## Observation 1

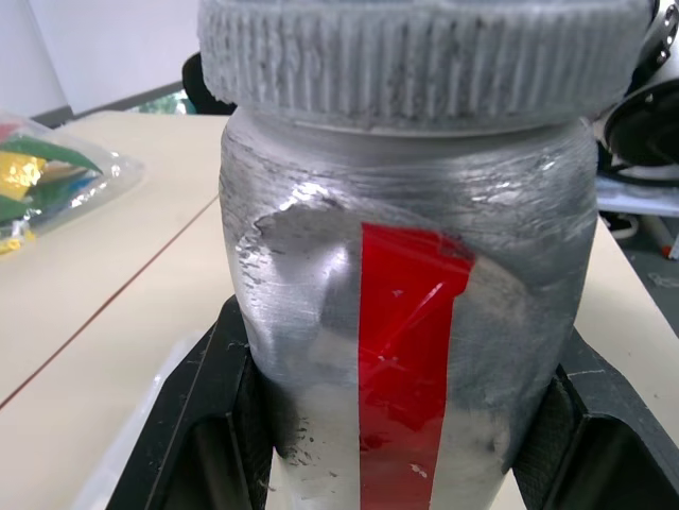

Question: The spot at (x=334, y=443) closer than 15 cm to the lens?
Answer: Yep.

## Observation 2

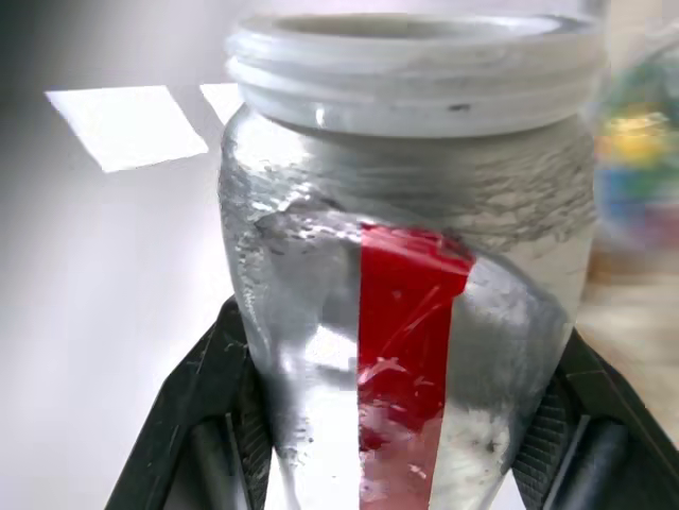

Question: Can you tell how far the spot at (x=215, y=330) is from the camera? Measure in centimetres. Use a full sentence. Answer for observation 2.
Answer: The z-distance from the camera to the spot at (x=215, y=330) is 7.1 cm.

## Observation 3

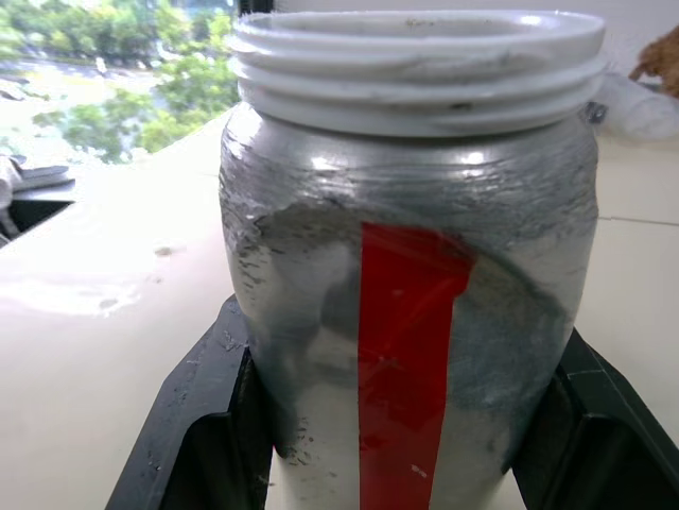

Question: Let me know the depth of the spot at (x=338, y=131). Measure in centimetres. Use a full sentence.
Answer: The camera's distance to the spot at (x=338, y=131) comes out to 5.4 cm.

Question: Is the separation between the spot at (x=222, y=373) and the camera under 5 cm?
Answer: Nope.

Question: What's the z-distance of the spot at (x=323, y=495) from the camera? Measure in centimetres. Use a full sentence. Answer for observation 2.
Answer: The camera depth at the spot at (x=323, y=495) is 7.2 cm.

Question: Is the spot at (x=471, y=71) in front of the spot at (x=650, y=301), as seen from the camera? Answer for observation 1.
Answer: Yep.

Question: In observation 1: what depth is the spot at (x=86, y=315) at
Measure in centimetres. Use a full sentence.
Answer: The z-distance from the camera to the spot at (x=86, y=315) is 26.7 cm.

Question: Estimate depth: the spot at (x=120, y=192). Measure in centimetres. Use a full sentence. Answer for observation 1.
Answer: The distance between the lens and the spot at (x=120, y=192) is 40.5 cm.

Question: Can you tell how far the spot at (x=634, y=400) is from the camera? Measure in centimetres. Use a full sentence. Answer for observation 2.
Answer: The spot at (x=634, y=400) sits 6.1 cm from the camera.

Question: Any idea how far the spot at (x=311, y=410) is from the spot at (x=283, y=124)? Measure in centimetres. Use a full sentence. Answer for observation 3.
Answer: Between the spot at (x=311, y=410) and the spot at (x=283, y=124), the distance is 4.1 cm.

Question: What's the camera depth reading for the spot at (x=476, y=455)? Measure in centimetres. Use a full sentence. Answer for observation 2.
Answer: The camera is separated from the spot at (x=476, y=455) by 6.6 cm.

